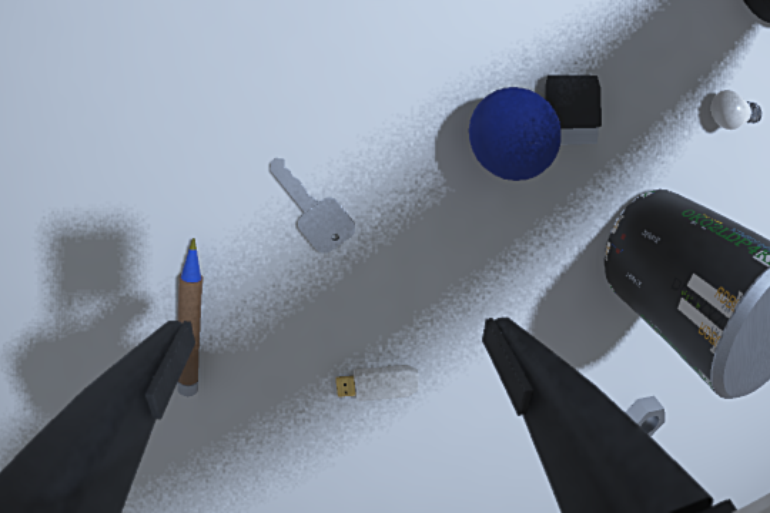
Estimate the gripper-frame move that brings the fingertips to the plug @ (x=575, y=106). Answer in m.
right by 0.115 meters, up by 0.059 meters, forward by 0.096 meters
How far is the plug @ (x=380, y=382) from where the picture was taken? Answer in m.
approx. 0.250 meters
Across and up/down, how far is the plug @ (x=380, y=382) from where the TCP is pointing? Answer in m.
right by 0.025 meters, down by 0.103 meters
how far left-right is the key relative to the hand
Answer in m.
left by 0.011 meters
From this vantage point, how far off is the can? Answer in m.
approx. 0.141 meters
